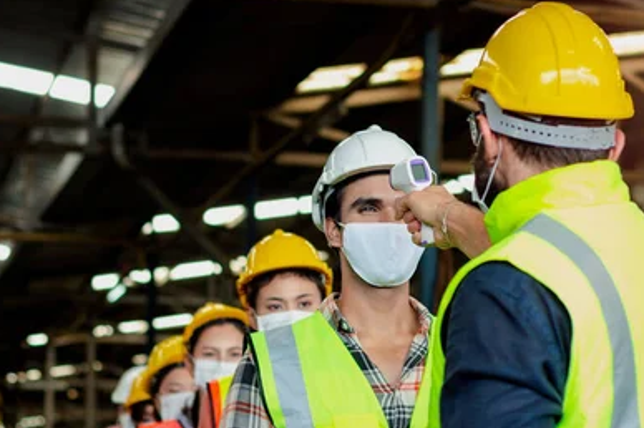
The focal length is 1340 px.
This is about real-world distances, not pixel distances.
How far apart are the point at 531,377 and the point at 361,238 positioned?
1453 millimetres

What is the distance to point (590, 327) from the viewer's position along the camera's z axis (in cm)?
190

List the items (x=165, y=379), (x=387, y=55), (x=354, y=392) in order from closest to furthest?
1. (x=354, y=392)
2. (x=165, y=379)
3. (x=387, y=55)

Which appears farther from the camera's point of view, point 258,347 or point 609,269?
point 258,347

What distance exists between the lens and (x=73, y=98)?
47.9ft

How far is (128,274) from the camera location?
18.2 meters

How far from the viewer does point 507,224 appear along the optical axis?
210cm

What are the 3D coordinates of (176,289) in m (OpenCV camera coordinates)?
(-2.41, 1.25, 22.08)

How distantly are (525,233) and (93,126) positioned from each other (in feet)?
35.2

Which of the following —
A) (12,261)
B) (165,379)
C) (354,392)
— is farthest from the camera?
(12,261)

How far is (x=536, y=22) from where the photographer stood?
7.15 ft

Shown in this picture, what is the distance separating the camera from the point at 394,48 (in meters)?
9.27

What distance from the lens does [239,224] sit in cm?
1792

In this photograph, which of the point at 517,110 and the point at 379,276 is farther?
the point at 379,276

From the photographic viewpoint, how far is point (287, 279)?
4592mm

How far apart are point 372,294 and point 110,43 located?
1068cm

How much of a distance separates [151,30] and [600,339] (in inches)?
461

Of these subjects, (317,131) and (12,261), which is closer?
(317,131)

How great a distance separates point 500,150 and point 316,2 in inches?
298

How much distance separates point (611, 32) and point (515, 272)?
10.6 m

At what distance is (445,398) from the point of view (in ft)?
6.24

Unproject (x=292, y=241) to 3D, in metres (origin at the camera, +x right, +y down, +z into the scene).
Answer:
(-0.10, 0.10, 4.70)

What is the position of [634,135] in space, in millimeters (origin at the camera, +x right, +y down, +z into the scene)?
(3804, -957, 16378)
